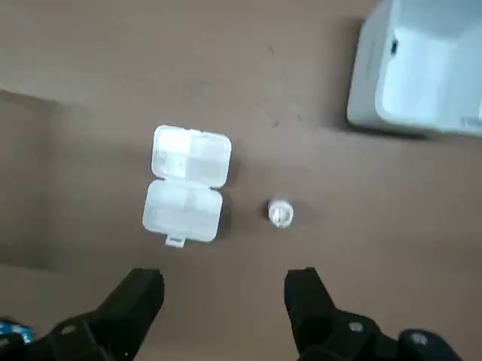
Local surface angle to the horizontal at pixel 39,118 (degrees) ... 0
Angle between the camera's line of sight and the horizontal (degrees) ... 82
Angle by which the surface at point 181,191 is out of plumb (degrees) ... 89
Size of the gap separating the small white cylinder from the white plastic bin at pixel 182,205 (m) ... 0.066
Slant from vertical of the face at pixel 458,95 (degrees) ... 1
